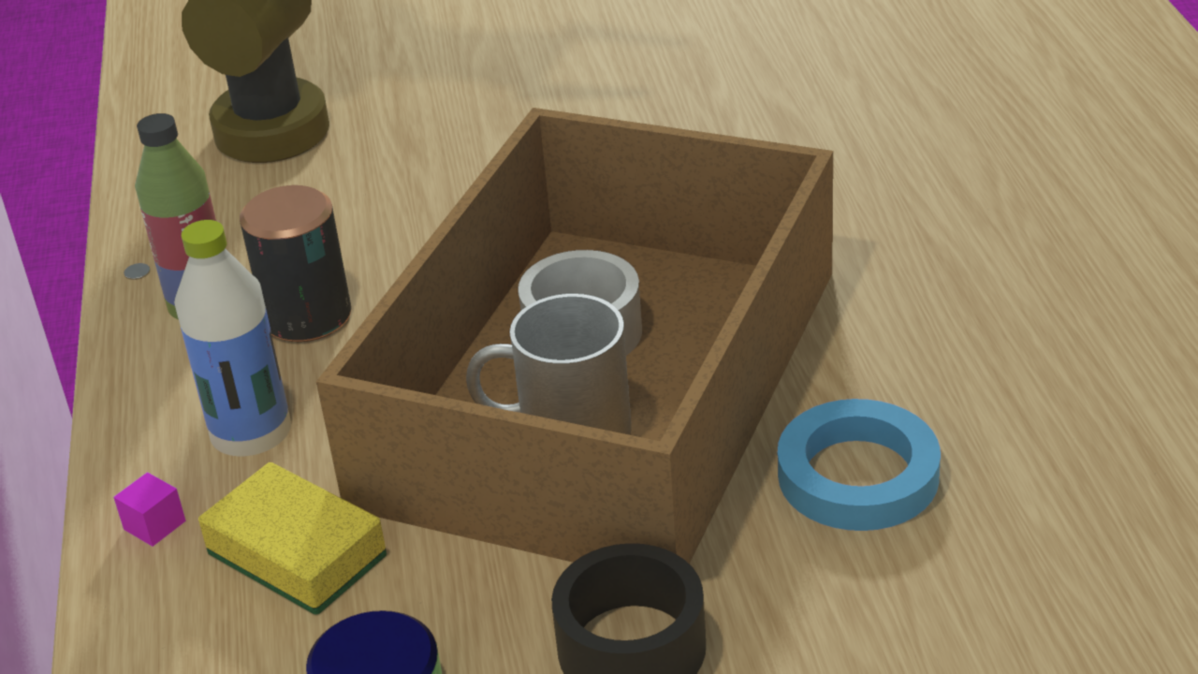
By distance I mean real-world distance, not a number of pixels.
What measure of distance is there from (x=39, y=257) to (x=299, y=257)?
2016mm

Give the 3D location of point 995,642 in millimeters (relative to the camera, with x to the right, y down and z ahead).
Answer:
(258, 199, 1205)

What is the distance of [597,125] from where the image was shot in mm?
1526

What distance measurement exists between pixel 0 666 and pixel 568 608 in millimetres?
1076

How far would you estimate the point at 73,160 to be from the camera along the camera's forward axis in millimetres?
3587

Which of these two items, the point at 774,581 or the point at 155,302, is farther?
the point at 155,302

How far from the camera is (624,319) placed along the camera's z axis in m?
1.447

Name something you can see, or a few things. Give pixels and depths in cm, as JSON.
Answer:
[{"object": "sponge", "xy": [293, 537], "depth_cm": 127.9}, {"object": "block", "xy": [150, 508], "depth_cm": 131.9}]

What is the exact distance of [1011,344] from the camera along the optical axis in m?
1.449

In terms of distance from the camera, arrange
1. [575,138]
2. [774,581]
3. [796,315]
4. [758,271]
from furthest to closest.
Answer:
[575,138] > [796,315] > [758,271] > [774,581]

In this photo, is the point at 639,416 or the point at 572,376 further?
the point at 639,416

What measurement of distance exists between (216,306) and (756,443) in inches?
16.02

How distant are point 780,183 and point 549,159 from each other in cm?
20.3

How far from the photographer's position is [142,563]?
1.322m

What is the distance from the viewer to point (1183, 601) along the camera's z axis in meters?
1.222

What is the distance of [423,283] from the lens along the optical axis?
1.389m

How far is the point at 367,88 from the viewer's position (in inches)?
72.51

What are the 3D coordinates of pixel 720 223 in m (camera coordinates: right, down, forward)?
(0.101, -0.094, 1.539)
